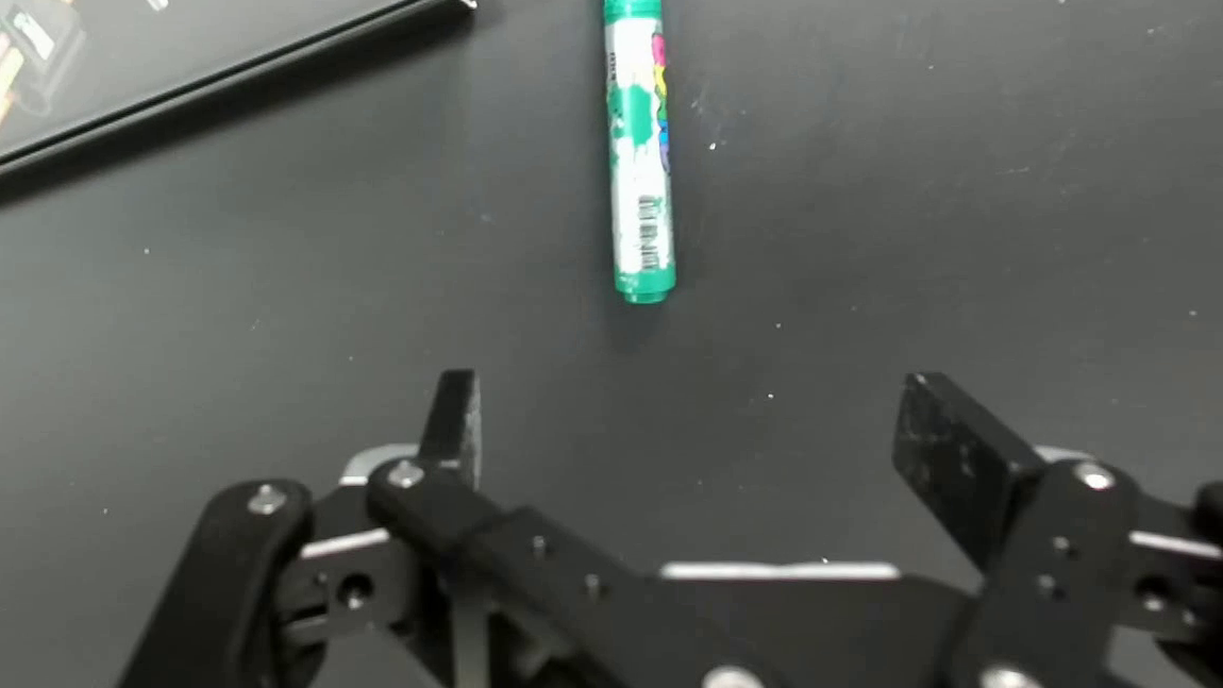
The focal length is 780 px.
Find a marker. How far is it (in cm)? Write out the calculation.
Location: (642, 134)
Endpoints: (608, 114), (665, 111)
Size in the image = √((665 − 608)² + (114 − 111)²) = 57 px
True size ≈ 1.7 cm
Distance from the camera = focal length × true size ÷ size in the image = 780 × 1.7 ÷ 57 = 23.3 cm
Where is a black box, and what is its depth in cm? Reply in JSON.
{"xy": [161, 22], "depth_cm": 22.0}
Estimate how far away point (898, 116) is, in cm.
24.5
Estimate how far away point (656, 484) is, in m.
0.287
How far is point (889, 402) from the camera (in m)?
0.272
